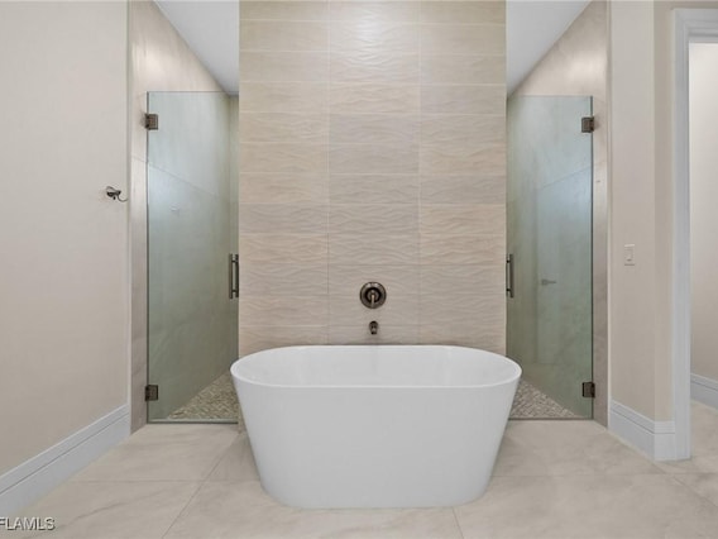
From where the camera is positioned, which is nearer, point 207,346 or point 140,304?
point 140,304

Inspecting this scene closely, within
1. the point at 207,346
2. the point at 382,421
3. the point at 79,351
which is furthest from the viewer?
the point at 207,346

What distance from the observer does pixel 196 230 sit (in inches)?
116

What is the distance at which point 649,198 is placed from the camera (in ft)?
6.80

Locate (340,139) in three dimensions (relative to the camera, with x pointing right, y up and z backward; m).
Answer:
(-0.10, 0.74, -2.47)

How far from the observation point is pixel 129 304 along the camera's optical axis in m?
2.47

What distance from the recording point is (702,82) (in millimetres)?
2865

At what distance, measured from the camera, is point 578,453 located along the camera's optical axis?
213 centimetres

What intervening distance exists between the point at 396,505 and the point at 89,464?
148 centimetres

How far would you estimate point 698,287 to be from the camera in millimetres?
2948

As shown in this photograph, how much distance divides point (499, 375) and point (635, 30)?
189 cm

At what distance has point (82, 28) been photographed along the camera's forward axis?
6.76 feet

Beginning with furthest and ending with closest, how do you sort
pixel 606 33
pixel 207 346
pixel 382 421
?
pixel 207 346
pixel 606 33
pixel 382 421

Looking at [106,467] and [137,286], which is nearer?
[106,467]

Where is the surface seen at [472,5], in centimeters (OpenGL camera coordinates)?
(65, 151, -246)

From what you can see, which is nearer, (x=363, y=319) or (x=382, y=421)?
(x=382, y=421)

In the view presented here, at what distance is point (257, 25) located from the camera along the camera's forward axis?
8.11 ft

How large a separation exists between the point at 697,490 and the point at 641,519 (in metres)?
0.42

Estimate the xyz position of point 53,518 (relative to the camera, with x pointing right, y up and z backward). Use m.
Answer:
(-1.13, -0.92, -1.64)

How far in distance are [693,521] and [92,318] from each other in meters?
2.67

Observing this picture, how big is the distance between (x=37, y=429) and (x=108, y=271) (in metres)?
0.80

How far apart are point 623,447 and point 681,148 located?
151 cm

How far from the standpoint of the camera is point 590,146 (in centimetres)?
259
